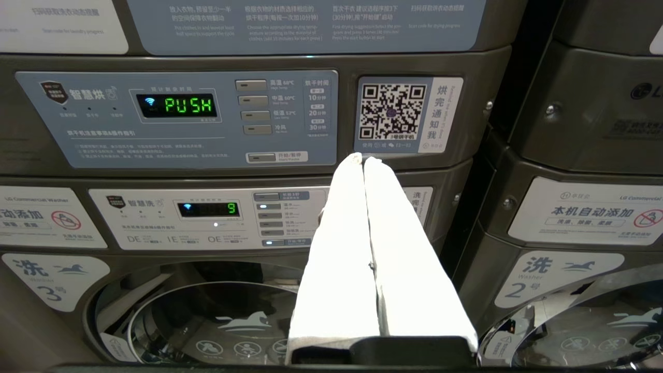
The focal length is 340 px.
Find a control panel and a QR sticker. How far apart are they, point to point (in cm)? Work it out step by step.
Control panel: pixel (176, 119), depth ≈ 32.5 cm
QR sticker: pixel (408, 114), depth ≈ 34.3 cm
Difference across the image ≈ 22.7 cm
Depth difference = 34.3 − 32.5 = 1.8 cm
Distance = √(difference across the image² + depth difference²) = √(22.7² + 1.8²) = 22.8 cm
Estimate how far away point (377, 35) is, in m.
0.286
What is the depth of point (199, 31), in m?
0.274
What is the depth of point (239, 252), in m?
0.461
